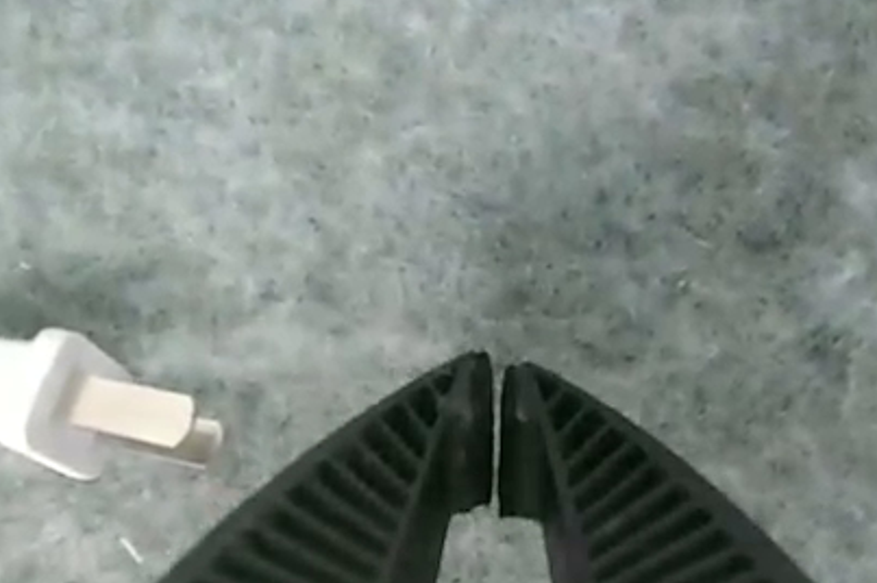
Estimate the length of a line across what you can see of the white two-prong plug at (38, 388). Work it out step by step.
Real size ~ 1.4 cm
Endpoints: (16, 450), (59, 332)
Apparent size = sqrt((59 - 16)**2 + (450 - 332)**2) = 126 px
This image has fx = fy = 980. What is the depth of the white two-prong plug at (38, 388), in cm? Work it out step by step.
Depth = focal length * real size / apparent size = 980 * 1.4 / 126 = 10.9 cm
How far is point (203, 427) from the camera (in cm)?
13.3
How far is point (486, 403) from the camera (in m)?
0.12
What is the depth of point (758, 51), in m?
0.14
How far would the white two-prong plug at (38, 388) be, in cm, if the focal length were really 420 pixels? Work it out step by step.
Depth = focal length * real size / apparent size = 420 * 1.4 / 126 = 4.7 cm
